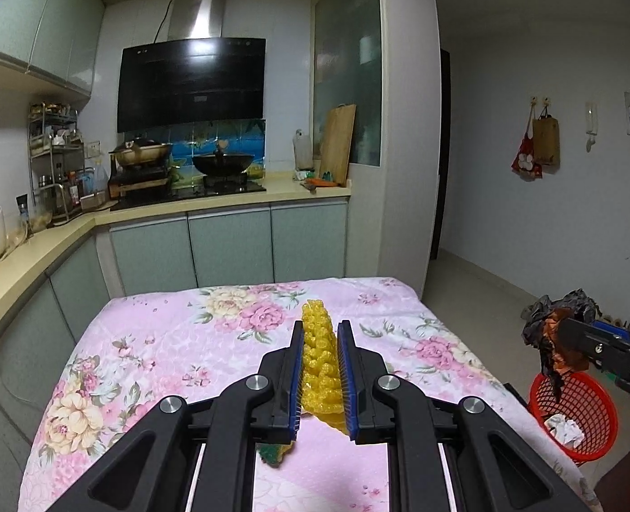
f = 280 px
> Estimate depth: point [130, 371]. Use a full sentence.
Relative to the camera, point [130, 371] sits at a depth of 0.311 meters.
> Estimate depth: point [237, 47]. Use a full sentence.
Relative to the camera, point [237, 47] sits at a depth of 1.191 meters.
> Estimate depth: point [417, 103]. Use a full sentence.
Relative to the camera, point [417, 103] sits at a depth of 0.967 meters.
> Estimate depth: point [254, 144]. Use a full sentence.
Relative to the camera, point [254, 144] sits at a depth of 1.560 meters.
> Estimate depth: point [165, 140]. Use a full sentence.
Relative to the camera, point [165, 140] sits at a depth of 1.335 meters.
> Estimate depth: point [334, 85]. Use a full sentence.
Relative to the camera, point [334, 85] sits at a depth of 1.289 meters.
